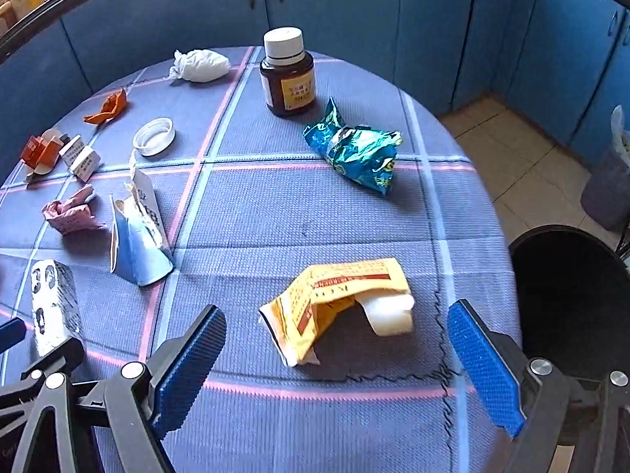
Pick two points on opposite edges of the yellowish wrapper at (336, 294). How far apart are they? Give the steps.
Real size: about 6.9 cm
Opposite edges: (274, 336), (391, 258)
Size in the image = sqrt((391 - 274)^2 + (336 - 258)^2) = 141 px
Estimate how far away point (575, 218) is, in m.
0.91
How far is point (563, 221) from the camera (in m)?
0.90
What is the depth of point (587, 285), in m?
0.28
